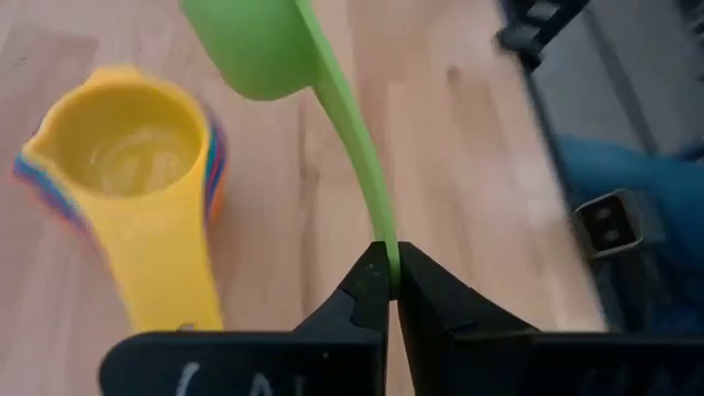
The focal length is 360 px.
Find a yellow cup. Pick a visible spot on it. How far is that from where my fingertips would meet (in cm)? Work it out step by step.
Where the fingertips would meet: at (387, 264), depth ≈ 11.0 cm
Yellow cup: at (121, 160), depth ≈ 17.1 cm
Ahead = object depth - fingertip depth = 17.1 - 11.0 = 6.1 cm
Right of the fingertips ≈ -12.3 cm
Down from the fingertips ≈ -3.9 cm
Total distance = √(ahead² + right² + down²) = √(6.1² + (-12.3)² + (-3.9)²) = 14.3 cm
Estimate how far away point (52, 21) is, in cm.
24.0
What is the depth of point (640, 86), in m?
2.032
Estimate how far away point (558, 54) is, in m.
1.921
